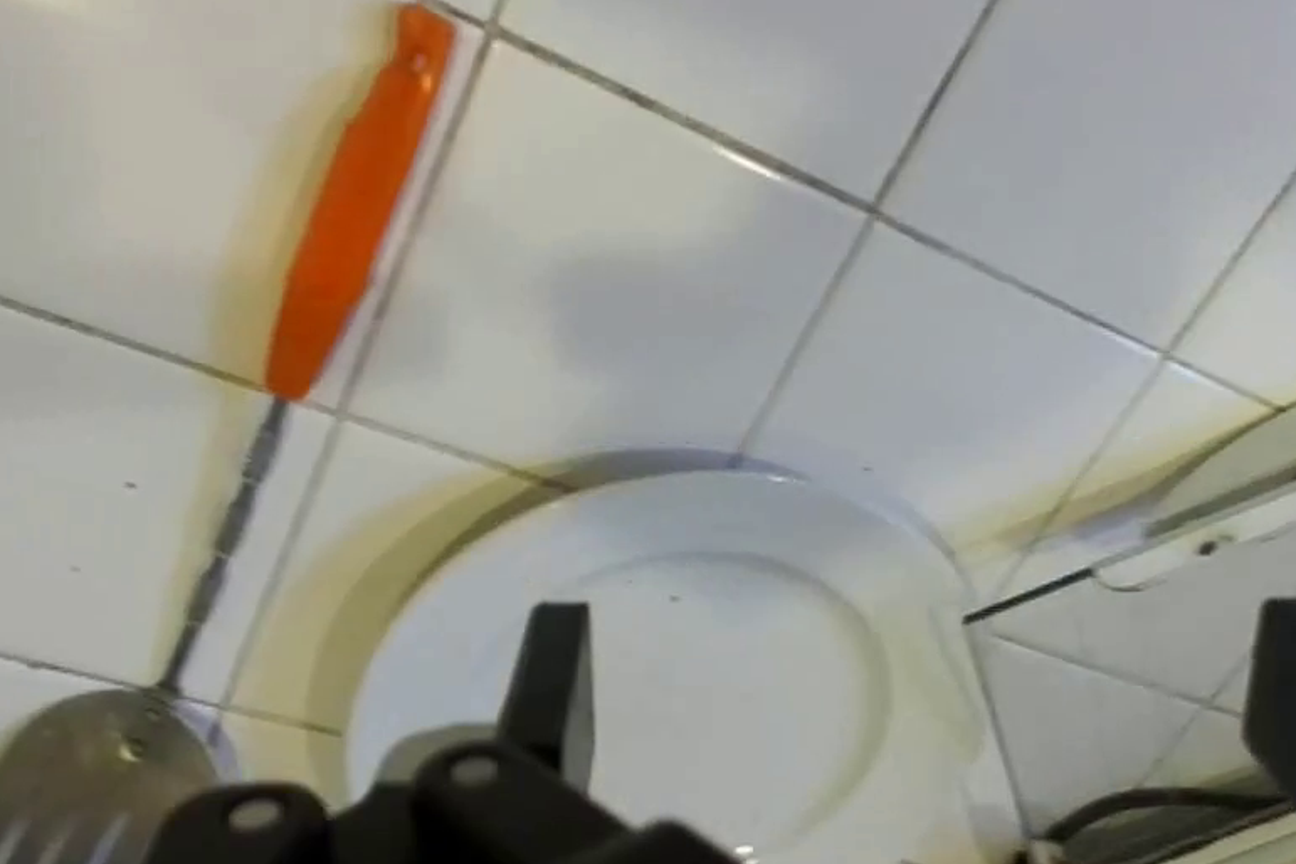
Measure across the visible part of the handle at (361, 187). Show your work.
Real size ≈ 10.4 cm
Endpoints: (283, 396), (427, 11)
Apparent size = sqrt((427 - 283)^2 + (396 - 11)^2) = 411 px
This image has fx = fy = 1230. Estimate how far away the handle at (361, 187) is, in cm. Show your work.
Distance = focal length * real size / apparent size = 1230 * 10.4 / 411 = 31.1 cm
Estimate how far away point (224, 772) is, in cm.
39.6
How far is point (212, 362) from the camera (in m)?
0.325
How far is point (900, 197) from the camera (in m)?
0.337
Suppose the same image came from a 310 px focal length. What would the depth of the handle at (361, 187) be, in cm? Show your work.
Distance = focal length * real size / apparent size = 310 * 10.4 / 411 = 7.8 cm
